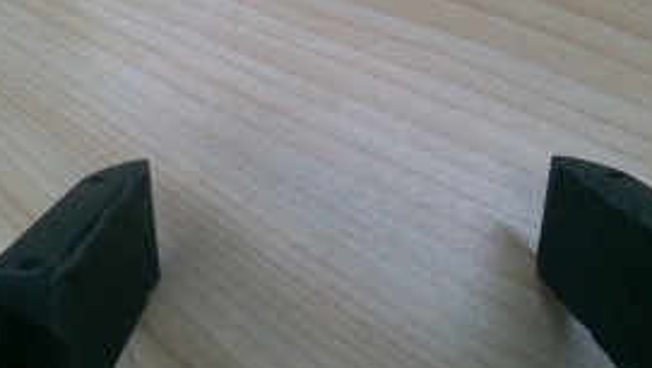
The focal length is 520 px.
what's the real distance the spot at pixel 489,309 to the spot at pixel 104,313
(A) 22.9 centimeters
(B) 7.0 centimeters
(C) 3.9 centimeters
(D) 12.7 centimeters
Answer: B
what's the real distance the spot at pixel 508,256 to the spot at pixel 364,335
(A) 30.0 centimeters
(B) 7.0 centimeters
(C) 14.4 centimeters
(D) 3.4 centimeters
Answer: D
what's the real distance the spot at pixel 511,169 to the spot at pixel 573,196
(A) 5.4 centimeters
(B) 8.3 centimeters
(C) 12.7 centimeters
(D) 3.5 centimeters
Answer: D
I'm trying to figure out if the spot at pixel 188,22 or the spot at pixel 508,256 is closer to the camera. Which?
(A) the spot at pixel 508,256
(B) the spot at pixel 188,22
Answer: A
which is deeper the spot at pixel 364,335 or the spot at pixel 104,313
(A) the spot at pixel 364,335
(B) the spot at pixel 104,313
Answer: A
